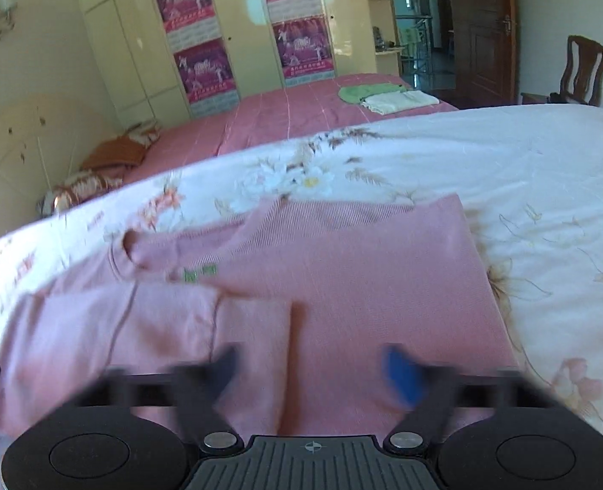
Locate a pink sweater with one point. If something is missing from the image, reply "unknown".
356,285
Find a pink cover. Give the pixel, then the depth in meters. If something is missing from the image, reply "unknown".
280,111, 1.391 m
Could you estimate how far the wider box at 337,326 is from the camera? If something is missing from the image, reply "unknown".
unknown
Determine whether the point at 452,325 or the point at 512,354 is closer to the camera.
The point at 512,354
